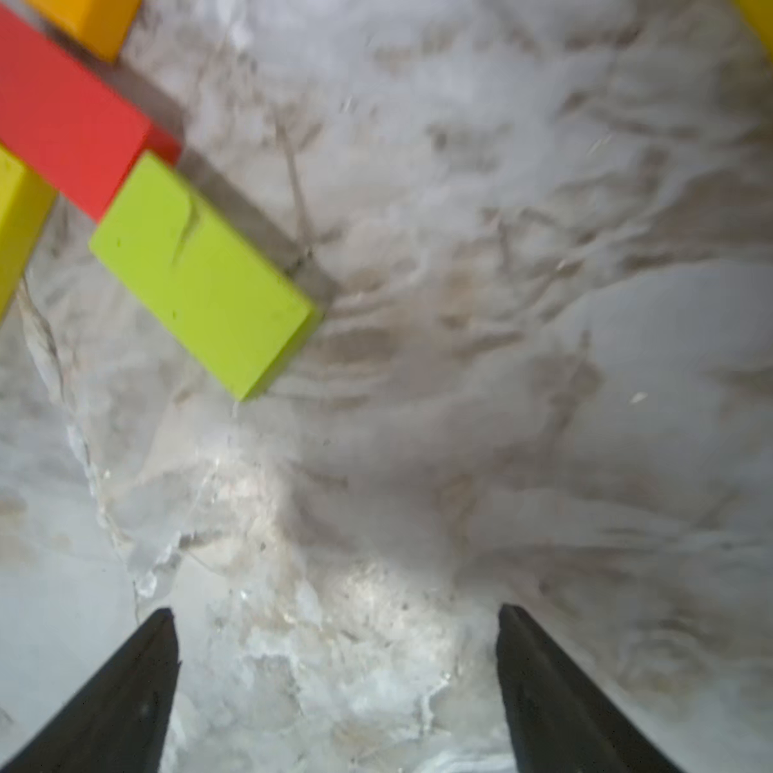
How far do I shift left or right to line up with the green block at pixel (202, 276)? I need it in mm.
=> 37 left
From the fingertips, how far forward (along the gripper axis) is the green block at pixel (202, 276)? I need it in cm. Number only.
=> 5.0
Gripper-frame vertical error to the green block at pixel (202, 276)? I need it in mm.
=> 61 up
